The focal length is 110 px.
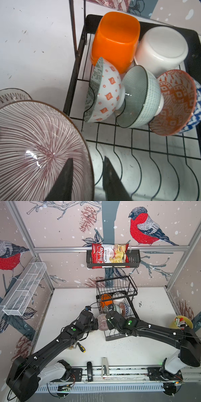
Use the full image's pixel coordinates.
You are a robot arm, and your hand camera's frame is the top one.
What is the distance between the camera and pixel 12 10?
0.35m

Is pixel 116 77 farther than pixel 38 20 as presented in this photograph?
No

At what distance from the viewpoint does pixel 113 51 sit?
234 millimetres

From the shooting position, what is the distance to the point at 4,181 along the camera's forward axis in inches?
4.26

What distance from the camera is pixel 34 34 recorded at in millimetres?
331

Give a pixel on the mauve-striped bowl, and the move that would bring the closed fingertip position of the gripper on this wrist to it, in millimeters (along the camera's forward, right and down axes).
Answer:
(25, 139), offset (30, -77, -6)

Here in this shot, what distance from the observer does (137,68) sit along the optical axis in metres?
0.22

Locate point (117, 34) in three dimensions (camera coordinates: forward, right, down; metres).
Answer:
(0.226, 0.032, -0.122)

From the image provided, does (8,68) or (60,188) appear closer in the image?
(60,188)

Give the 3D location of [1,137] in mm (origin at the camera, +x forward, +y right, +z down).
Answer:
(109, -105, 37)

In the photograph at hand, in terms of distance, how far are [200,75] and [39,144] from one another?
0.34 metres

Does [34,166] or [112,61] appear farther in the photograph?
[112,61]

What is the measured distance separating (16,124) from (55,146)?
49 millimetres

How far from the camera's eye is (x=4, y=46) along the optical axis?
30.3 cm

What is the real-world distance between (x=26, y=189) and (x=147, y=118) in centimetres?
18.1

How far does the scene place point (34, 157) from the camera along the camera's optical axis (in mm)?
128

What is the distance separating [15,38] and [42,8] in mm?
147

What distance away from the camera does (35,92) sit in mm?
269
